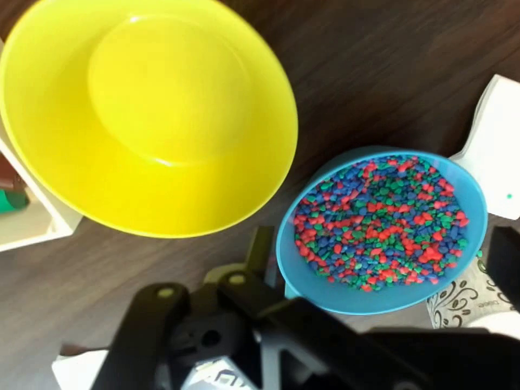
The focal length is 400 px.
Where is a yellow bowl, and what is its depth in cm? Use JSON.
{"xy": [173, 203], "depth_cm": 31.2}
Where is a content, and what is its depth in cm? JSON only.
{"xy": [378, 222], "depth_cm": 35.9}
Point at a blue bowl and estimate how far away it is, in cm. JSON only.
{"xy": [361, 300], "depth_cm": 37.9}
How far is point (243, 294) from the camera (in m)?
0.107
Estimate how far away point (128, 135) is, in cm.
31.7
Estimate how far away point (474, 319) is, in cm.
32.7
